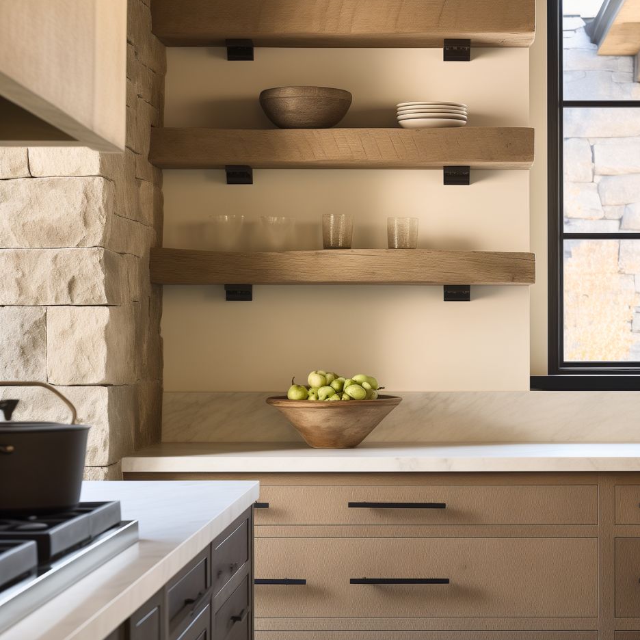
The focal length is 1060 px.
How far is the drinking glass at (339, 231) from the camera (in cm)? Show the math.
Edges: (335, 213), (335, 249)
Physical size ~ 11.8 cm
Size in pixels = 249 - 213 = 36 px
Depth = focal length * physical size / size in pixels = 1060 * 11.8 / 36 = 347.4 cm
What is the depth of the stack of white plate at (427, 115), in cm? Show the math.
Edges: (396, 115), (468, 115)
Physical size ~ 23.4 cm
Size in pixels = 468 - 396 = 72 px
Depth = focal length * physical size / size in pixels = 1060 * 23.4 / 72 = 344.5 cm
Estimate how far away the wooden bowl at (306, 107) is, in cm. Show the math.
Edges: (259, 104), (351, 104)
Physical size ~ 29.8 cm
Size in pixels = 351 - 259 = 92 px
Depth = focal length * physical size / size in pixels = 1060 * 29.8 / 92 = 343.3 cm
